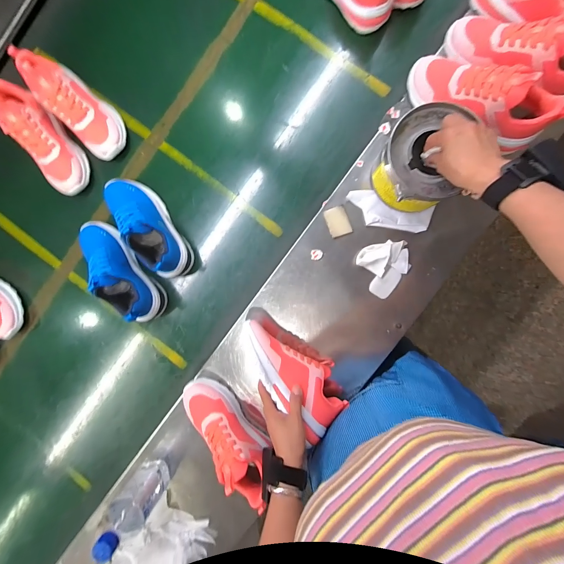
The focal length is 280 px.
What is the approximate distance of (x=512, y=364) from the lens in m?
1.162

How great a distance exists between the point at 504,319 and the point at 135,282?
1338 mm

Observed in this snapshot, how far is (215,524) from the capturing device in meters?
0.574

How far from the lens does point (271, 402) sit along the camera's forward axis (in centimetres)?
47.6

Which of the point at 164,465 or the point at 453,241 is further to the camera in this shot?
the point at 164,465

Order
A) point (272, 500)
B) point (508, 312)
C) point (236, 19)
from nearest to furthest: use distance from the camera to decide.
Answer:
point (272, 500) < point (236, 19) < point (508, 312)

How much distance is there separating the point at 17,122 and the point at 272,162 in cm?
48.2

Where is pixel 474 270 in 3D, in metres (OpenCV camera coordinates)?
(0.793, -0.056, 1.170)

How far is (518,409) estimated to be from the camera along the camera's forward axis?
1.167 meters

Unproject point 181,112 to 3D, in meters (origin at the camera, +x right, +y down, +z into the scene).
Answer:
(-0.212, -0.360, 0.563)

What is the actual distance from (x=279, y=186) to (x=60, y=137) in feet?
1.492

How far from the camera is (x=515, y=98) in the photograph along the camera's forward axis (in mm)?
407

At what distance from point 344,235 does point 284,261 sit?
0.125 m

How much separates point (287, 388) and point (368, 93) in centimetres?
57.9

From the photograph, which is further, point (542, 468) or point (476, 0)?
point (476, 0)

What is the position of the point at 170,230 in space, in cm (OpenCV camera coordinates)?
(-22.2, -10.4, 54.3)

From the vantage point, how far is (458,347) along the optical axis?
3.924ft

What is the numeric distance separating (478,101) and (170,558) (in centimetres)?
95.9

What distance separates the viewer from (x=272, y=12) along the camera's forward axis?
540mm

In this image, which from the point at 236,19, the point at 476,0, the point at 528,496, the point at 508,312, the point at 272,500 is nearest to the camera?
the point at 528,496

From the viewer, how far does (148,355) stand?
0.591 meters

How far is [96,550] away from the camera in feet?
1.351

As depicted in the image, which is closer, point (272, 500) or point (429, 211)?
point (272, 500)
